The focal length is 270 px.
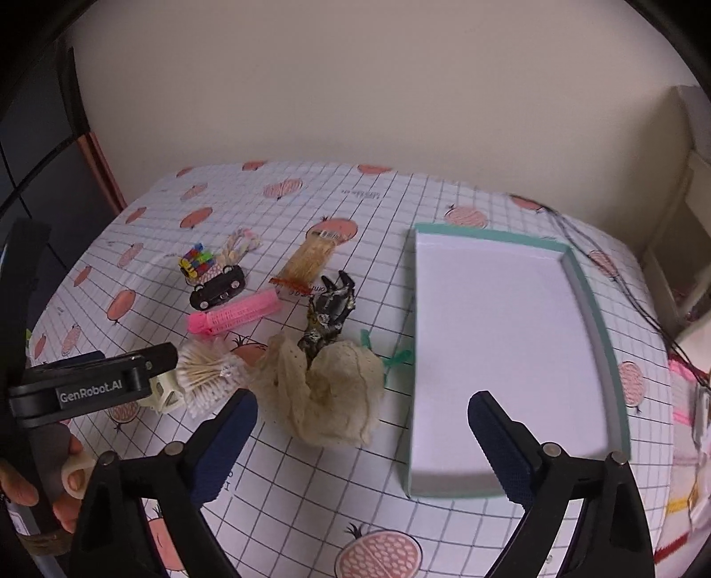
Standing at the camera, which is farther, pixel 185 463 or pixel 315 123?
pixel 315 123

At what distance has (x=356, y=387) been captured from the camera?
18.4 cm

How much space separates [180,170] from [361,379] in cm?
86.7

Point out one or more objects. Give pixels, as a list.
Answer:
- teal-rimmed white tray (599, 337)

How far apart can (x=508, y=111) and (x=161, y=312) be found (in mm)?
634

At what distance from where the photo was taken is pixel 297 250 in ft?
1.038

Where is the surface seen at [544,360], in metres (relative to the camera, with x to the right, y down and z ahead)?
(0.191, 0.048, 0.234)

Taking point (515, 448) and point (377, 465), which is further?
point (377, 465)

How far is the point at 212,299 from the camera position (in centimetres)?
28.1

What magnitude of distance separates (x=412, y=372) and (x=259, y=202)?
15.36 inches

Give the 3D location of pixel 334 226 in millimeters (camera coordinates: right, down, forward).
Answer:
(-36, -123, 372)

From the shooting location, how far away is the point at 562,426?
193 millimetres

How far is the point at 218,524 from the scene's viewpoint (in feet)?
0.534

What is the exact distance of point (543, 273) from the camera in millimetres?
301

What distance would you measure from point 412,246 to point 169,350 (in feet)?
0.961

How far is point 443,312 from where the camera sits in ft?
0.904

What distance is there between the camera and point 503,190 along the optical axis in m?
0.436

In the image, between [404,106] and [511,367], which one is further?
[404,106]
